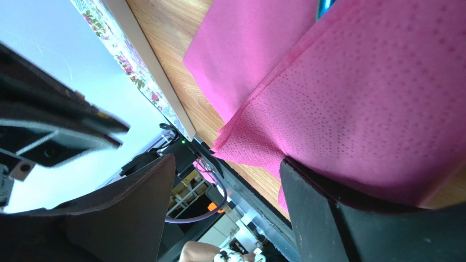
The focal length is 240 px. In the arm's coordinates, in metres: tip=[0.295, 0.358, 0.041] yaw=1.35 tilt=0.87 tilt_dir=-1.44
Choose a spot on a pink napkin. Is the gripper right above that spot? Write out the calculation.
Pink napkin: pixel (355, 108)
Where the gripper would land: (233, 152)
Error right in the image: about 0.035 m
Error up in the image: about 0.083 m
Image right, in the arm's axes = (cos(yaw), sin(yaw)) = (cos(1.35), sin(1.35)) = (0.219, 0.976)
Image up, in the arm's axes = (-sin(yaw), cos(yaw)) = (-0.976, 0.219)
Move = error right * image right + error up * image up = 0.035 * (0.219, 0.976) + 0.083 * (-0.976, 0.219) = (-0.073, 0.052) m
Goal = tip + move = (0.295, 0.358) + (-0.073, 0.052) = (0.222, 0.410) m
Length of the move = sqrt((-0.073)^2 + 0.052^2) = 0.090 m
Lined up (within 0.02 m)? 0.090 >= 0.02, so no
